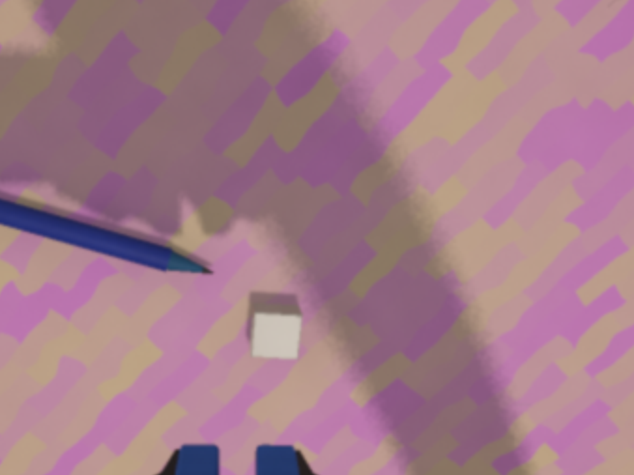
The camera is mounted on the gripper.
What margin of depth does the spot at pixel (x=474, y=230) have over the pen @ (x=15, y=215)? -> 3.7 centimeters
Camera-wise, the spot at pixel (x=434, y=472) or the block @ (x=275, y=331), which is closer? -> the block @ (x=275, y=331)
How far back from the lens is the spot at pixel (x=388, y=111)? -> 23.9 centimeters
Tell me the depth offset from the spot at pixel (x=135, y=171) to the spot at pixel (x=539, y=322). -> 3.7 centimeters
Using depth, how far is the block @ (x=275, y=331) from the spot at pixel (x=434, y=472)? -> 10.4 centimeters
Say the depth of the spot at pixel (x=47, y=446). -> 24.6 centimeters
What's the z-distance of the spot at pixel (x=189, y=305) from the camera? -> 24.3 centimeters
